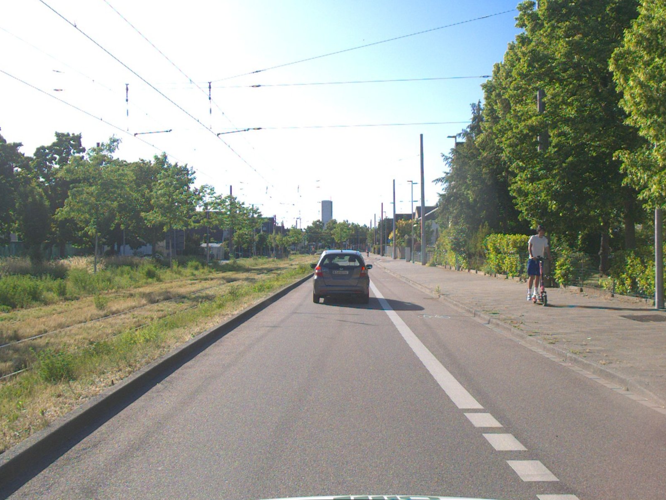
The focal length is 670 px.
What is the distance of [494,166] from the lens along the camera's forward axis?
120 feet

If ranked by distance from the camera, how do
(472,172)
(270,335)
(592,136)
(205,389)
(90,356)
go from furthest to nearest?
(472,172) > (592,136) > (270,335) > (90,356) > (205,389)

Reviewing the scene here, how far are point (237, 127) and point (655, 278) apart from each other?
1515cm

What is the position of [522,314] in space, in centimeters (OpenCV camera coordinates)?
(412, 133, 1453)

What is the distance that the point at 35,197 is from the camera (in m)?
40.8

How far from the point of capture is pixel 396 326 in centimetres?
1339

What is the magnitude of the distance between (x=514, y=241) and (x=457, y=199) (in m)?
13.7

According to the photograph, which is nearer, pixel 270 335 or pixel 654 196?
pixel 270 335

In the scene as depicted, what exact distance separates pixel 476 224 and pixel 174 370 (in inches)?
1251

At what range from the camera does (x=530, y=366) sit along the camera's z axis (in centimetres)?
888

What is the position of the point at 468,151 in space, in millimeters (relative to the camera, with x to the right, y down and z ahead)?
(7934, -5468, 39137)

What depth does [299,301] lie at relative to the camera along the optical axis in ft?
63.2

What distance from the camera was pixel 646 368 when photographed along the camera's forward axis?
26.2 ft

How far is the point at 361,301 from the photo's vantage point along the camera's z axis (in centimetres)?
1960

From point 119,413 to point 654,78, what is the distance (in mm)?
9297

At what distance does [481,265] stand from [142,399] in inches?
1244

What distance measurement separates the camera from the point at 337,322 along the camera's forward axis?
14036mm

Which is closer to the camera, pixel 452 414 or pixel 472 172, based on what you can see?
pixel 452 414

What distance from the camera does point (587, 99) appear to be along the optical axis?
18762 mm

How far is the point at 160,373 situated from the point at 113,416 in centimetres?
190

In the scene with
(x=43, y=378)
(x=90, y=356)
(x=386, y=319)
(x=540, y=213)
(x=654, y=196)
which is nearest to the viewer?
(x=43, y=378)

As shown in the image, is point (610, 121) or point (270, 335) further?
point (610, 121)

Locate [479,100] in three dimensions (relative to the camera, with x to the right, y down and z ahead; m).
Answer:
(9.93, -9.64, 45.31)
